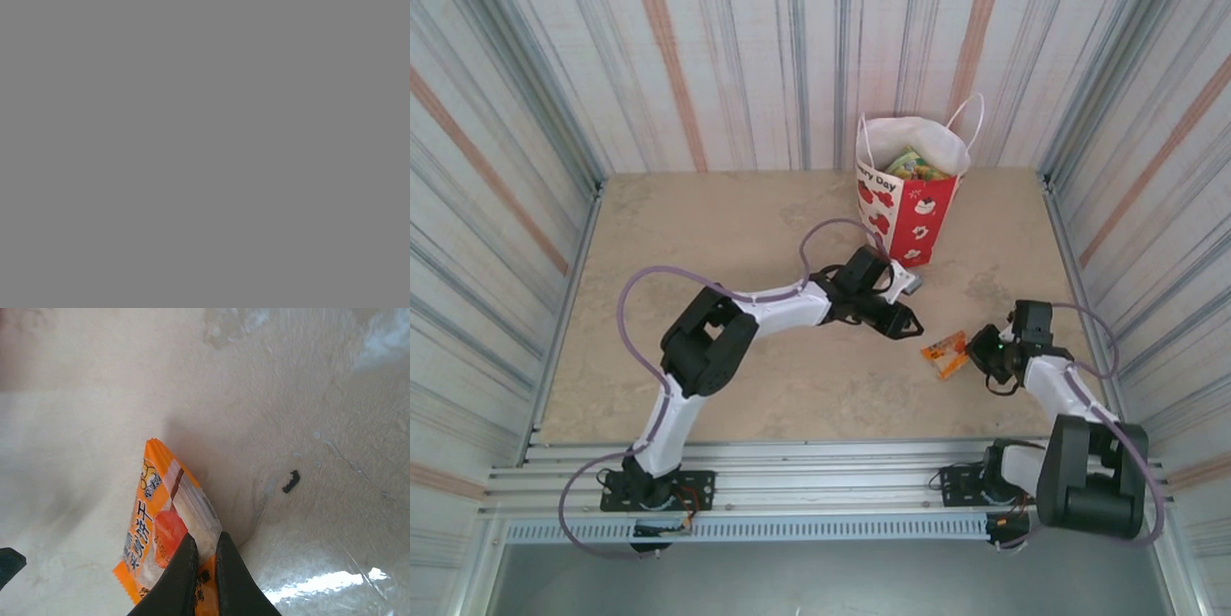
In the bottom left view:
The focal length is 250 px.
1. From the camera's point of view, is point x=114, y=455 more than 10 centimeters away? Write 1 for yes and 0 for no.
1
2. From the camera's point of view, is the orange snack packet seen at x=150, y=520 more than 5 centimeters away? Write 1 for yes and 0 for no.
1
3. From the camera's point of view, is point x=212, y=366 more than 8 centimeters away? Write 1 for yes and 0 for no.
1
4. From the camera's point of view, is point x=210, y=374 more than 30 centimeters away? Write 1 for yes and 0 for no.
0
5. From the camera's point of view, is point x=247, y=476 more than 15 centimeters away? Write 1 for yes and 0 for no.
0
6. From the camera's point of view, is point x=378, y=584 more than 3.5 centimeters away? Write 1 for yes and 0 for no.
1
